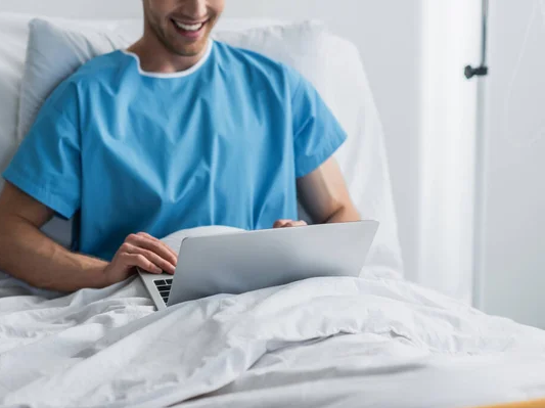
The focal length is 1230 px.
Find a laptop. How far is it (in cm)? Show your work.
Pixel: (261, 260)
Edge pixels: (144, 282), (373, 237)
Span in pixels = sqrt((373 - 144)^2 + (282 - 237)^2) = 233 px
Physical span ≈ 31.9 cm
Depth = focal length * physical span / span in pixels = 1230 * 31.9 / 233 = 168.4 cm
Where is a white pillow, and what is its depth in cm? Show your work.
Pixel: (289, 50)
Edge pixels: (32, 23), (384, 151)
Span in pixels = sqrt((384 - 32)^2 + (151 - 23)^2) = 375 px
Physical span ≈ 70.2 cm
Depth = focal length * physical span / span in pixels = 1230 * 70.2 / 375 = 230.3 cm
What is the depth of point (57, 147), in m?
2.038
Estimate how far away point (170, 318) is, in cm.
160.5
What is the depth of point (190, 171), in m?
2.081
